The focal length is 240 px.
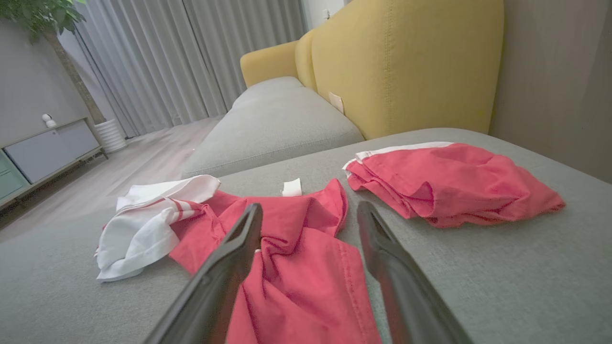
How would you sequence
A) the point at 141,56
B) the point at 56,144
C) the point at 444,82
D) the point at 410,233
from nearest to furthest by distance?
the point at 410,233 → the point at 444,82 → the point at 56,144 → the point at 141,56

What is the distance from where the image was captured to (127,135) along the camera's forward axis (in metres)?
3.592

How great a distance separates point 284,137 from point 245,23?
10.844 feet

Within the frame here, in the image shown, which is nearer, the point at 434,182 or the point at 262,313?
the point at 262,313

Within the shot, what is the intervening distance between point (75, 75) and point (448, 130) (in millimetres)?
3796

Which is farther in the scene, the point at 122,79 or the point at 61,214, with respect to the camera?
the point at 122,79

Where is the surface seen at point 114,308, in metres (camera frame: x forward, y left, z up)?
(0.220, 0.185, -0.113)

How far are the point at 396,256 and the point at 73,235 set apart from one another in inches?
20.03

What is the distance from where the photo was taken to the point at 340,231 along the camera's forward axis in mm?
246

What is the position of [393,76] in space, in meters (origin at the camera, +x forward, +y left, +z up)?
(0.538, -0.201, 0.265)

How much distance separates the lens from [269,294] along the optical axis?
0.592 feet

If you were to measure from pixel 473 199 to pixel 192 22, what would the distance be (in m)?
3.961

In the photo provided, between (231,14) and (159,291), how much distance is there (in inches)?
150.47

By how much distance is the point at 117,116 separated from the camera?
3445 mm

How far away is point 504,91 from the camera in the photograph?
56.2 centimetres

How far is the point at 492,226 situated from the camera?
0.218 metres

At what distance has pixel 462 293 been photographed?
175mm

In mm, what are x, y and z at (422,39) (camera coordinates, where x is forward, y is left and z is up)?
(493, -248, 326)

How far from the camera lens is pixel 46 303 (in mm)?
243

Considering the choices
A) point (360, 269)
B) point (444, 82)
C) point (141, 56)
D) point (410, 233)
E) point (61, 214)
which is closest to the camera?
point (360, 269)

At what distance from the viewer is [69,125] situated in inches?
87.49

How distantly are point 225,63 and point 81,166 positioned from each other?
2.211m

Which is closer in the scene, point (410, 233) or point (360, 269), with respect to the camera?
point (360, 269)
